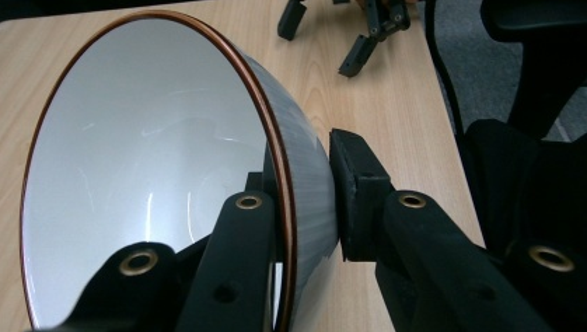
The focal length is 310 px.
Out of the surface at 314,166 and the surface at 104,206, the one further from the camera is the surface at 104,206.
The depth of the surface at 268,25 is 36 centimeters.
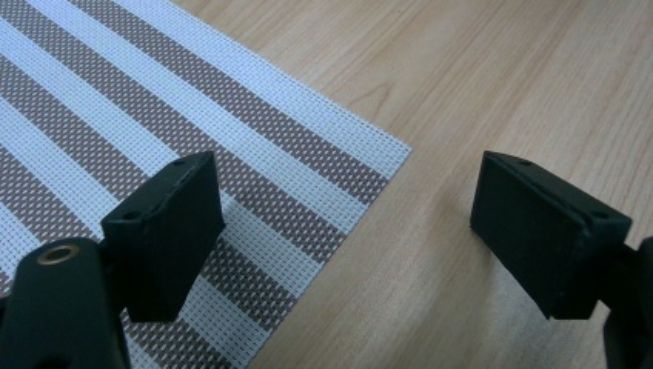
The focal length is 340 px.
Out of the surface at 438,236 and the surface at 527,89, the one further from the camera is the surface at 527,89.
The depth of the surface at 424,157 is 11 centimeters.
